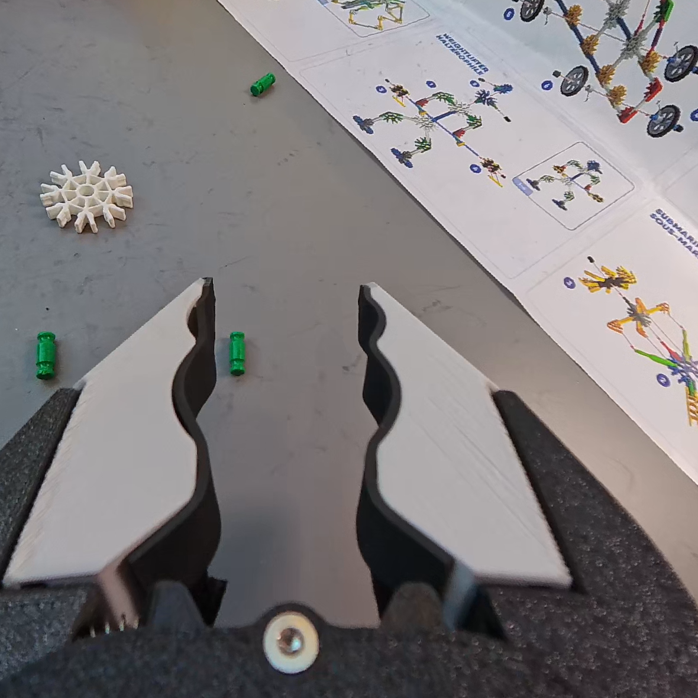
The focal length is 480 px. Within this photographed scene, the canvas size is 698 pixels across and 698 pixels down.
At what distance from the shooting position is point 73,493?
0.068m

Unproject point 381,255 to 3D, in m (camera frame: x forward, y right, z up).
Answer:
(0.237, 0.012, 0.047)

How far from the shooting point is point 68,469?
0.072 meters

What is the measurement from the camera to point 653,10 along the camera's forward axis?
29.6cm

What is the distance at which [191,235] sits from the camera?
20.9cm

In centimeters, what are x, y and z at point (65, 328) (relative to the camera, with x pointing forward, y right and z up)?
(17.2, -11.2, 0.8)

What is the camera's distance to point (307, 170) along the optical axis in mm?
249

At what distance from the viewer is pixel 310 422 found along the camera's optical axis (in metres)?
0.187

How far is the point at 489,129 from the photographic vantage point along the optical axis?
307 millimetres

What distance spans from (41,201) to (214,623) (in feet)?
0.594

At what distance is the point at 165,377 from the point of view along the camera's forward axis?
93 millimetres

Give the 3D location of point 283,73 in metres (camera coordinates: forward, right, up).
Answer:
(0.280, -0.044, 0.167)

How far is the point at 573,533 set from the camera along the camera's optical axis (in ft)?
0.242
